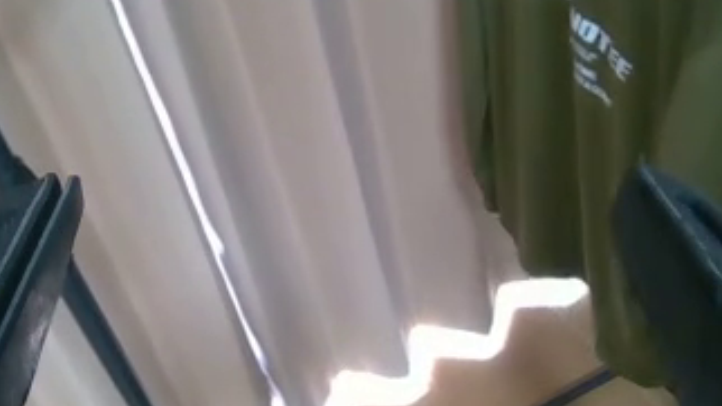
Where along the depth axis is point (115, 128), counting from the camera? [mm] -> roughly 690 mm
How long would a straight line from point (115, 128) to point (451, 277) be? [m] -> roughly 0.54 m
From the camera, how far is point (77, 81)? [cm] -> roughly 65 cm
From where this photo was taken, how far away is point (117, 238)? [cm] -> roughly 76 cm
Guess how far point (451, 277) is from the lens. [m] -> roughly 1.05 m
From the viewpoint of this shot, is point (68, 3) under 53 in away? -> yes
